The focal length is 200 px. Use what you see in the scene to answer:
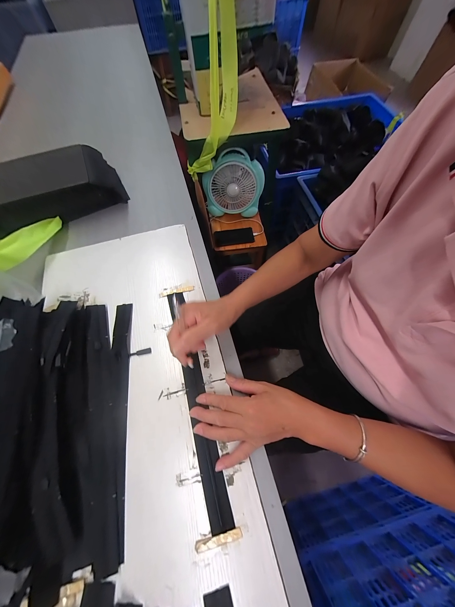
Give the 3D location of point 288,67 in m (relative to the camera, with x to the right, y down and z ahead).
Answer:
(0.333, -1.296, 1.099)

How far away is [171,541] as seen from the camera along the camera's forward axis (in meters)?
0.255

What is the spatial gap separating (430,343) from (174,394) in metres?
0.343

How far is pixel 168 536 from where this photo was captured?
25.6cm

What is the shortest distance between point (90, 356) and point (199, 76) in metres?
0.792

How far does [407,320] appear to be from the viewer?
0.235m

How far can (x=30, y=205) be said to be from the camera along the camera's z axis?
1.379 feet

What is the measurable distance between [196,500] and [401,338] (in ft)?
1.124

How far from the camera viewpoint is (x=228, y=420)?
0.926 ft

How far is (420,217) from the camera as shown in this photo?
0.198m

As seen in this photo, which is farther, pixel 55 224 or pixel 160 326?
pixel 55 224

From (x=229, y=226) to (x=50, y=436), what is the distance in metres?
0.824

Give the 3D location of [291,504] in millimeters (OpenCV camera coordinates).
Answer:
(243, 762, 758)

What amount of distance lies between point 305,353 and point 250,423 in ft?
0.917

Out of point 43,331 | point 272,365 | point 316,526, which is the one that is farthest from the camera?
point 272,365

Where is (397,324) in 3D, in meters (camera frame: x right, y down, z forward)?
(0.212, 0.026, 0.249)

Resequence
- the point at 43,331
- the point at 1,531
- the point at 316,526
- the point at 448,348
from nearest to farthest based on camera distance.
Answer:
the point at 448,348
the point at 1,531
the point at 43,331
the point at 316,526

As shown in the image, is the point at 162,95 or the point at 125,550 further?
the point at 162,95

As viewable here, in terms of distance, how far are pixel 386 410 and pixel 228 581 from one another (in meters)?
0.313

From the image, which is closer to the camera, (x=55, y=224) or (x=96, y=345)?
(x=96, y=345)

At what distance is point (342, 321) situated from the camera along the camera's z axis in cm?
35.8

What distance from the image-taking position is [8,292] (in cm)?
37.0

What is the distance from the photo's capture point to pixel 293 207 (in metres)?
1.004
